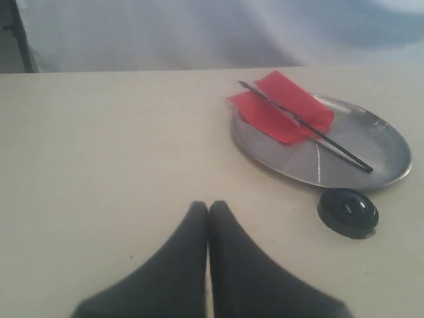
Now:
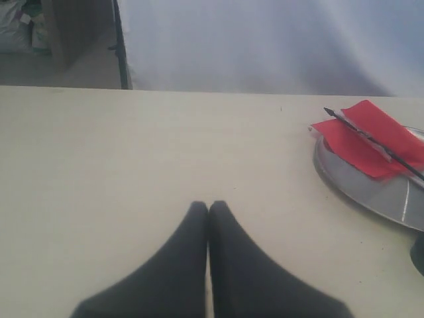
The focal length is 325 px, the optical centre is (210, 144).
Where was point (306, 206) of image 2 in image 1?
[224, 178]
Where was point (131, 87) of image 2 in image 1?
[37, 70]
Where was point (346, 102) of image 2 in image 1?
[258, 73]
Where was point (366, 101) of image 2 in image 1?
[276, 71]
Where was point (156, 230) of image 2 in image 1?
[68, 224]
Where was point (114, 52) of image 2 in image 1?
[10, 31]
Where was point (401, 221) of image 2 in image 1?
[309, 181]
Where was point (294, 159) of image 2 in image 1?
[212, 134]
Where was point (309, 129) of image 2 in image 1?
[225, 103]
